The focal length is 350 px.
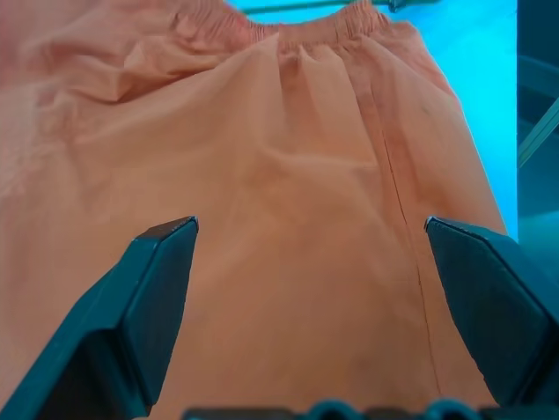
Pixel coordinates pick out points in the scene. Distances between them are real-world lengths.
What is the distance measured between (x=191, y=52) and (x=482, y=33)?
23.5 centimetres

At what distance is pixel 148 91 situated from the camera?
24.1cm

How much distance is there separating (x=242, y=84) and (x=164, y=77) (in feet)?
0.217

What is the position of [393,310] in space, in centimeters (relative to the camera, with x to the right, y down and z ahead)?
(4.6, 4.1, 14.1)

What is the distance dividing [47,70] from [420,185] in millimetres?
258

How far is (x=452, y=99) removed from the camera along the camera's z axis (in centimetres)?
20.1

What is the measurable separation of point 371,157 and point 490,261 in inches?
4.52

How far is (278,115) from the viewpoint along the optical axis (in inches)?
7.95

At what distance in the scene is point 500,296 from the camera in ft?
0.234

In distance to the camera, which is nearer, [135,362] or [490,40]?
[135,362]

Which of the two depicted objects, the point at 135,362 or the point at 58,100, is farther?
the point at 58,100

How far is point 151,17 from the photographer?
0.264 meters

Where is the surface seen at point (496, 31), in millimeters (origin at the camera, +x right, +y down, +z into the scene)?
(179, -147, 282)

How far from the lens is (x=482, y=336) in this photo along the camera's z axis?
78 millimetres

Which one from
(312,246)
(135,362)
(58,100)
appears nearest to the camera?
(135,362)

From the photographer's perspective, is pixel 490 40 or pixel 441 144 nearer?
pixel 441 144

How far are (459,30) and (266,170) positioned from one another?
0.229 m

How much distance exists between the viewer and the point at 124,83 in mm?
238

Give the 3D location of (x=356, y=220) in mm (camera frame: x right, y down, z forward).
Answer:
(36, 5, 160)

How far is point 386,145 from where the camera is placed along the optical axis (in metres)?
0.186

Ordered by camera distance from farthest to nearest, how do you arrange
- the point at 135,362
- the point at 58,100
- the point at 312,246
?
the point at 58,100, the point at 312,246, the point at 135,362

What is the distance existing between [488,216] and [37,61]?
302mm

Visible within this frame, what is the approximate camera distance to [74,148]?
202mm
